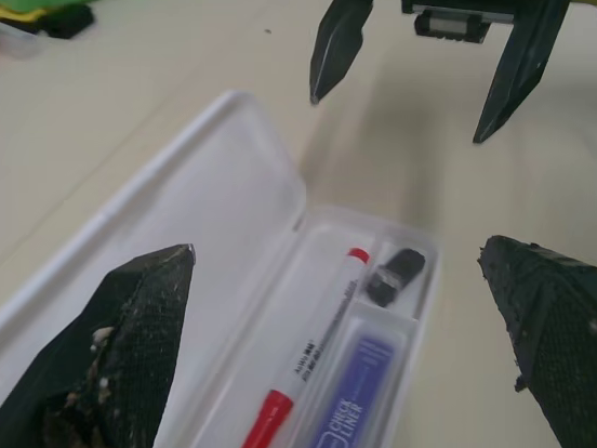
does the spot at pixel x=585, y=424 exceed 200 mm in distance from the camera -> Nope.
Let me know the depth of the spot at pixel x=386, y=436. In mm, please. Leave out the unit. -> 197
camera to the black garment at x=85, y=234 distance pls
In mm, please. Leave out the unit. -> Not visible.
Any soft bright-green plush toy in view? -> Nope.
